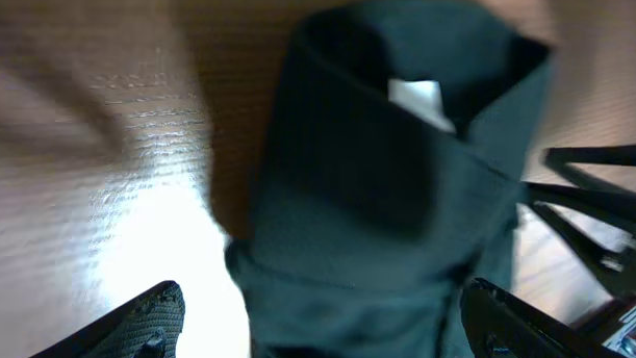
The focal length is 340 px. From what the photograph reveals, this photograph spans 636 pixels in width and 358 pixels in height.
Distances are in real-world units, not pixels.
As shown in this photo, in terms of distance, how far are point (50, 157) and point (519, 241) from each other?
30.5 centimetres

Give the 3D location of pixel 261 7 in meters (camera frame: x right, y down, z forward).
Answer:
(-0.020, -0.060, 0.119)

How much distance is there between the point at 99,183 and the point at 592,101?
32.6 cm

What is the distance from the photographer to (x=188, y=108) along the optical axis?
119 millimetres

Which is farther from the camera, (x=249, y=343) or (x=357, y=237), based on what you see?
(x=249, y=343)

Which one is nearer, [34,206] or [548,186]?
[34,206]

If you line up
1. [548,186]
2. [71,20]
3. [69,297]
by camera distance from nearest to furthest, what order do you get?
[71,20] < [69,297] < [548,186]

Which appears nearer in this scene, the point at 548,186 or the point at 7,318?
the point at 7,318

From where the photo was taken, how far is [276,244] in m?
0.13

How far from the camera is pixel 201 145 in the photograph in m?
0.12

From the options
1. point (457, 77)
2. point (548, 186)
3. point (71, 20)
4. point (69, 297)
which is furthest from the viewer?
point (548, 186)

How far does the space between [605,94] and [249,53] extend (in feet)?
0.95

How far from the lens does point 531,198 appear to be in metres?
0.21

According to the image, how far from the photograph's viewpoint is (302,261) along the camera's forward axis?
12.8 cm

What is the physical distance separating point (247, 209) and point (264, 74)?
0.183 feet

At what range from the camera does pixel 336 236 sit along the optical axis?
0.12 metres

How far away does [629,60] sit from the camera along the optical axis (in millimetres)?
261

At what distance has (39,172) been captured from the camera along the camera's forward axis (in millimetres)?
104

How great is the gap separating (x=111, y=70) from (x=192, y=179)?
0.145 feet

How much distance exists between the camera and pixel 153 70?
11.0cm

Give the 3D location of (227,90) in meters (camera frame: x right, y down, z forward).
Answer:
(-0.033, -0.032, 0.123)

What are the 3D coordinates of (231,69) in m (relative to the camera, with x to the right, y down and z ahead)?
(-0.031, -0.039, 0.121)

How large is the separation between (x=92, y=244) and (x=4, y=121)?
1.81 inches
